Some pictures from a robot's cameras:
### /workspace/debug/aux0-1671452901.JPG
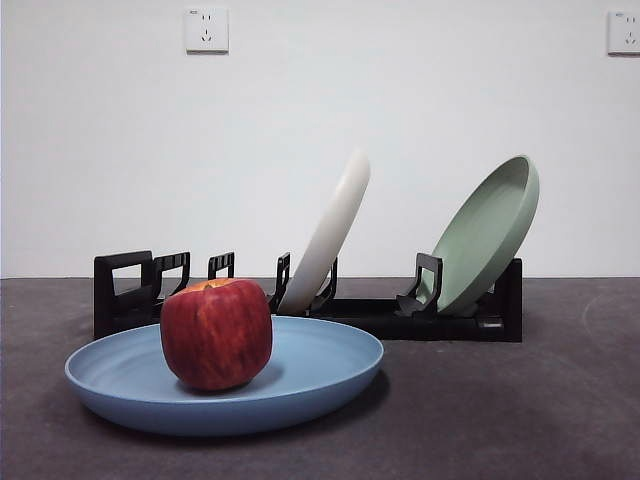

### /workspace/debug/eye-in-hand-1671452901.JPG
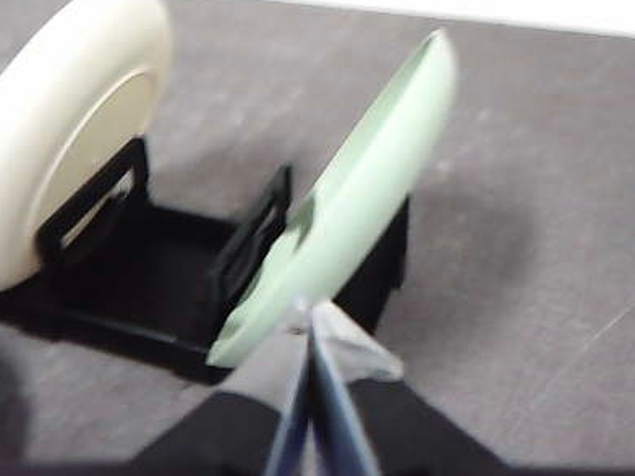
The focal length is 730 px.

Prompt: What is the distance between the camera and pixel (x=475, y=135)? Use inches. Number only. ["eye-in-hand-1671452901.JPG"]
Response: 23.2

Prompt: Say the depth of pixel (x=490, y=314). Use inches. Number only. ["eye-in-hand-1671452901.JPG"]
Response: 17.2

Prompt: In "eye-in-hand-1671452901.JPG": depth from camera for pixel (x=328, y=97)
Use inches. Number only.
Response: 25.2

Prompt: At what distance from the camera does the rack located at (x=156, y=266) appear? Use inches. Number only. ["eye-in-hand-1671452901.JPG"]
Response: 18.7

